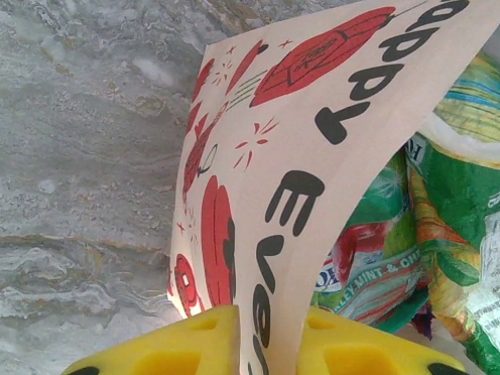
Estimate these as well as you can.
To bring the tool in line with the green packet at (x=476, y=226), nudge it right.
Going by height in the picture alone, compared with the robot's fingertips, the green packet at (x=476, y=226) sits higher.
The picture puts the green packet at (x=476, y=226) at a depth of 14.6cm.
